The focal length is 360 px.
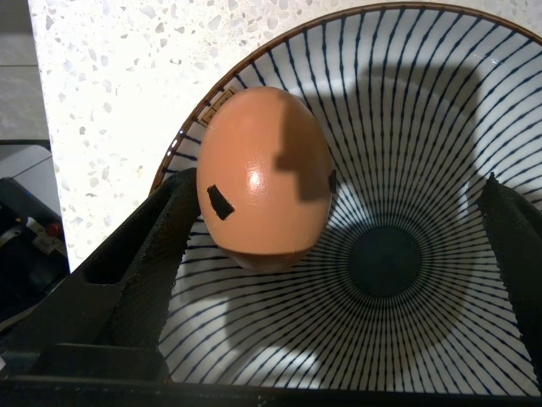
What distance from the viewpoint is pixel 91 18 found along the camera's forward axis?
0.130 m

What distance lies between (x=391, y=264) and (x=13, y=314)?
907mm

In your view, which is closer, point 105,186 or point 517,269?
point 517,269

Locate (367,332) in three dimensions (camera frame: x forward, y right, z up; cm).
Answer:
(14.0, 3.8, -5.0)

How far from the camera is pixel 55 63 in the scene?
0.134 m

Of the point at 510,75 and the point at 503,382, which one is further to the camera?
the point at 503,382

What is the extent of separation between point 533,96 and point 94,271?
0.132m

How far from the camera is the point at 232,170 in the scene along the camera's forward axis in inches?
3.54

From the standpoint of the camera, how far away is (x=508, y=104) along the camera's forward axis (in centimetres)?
11.0

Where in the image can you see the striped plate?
(508, 113)

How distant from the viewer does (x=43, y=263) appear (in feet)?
2.645

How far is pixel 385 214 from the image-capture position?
0.430 ft

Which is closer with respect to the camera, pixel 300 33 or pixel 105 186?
pixel 300 33

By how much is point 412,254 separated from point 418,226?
0.43 inches

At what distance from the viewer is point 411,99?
0.116 m

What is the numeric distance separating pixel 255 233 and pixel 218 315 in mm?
59

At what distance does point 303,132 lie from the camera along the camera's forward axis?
9.1cm

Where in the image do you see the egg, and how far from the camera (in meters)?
(262,181), 0.088 meters

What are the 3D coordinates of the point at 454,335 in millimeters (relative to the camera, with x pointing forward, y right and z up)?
(135, 71, -51)
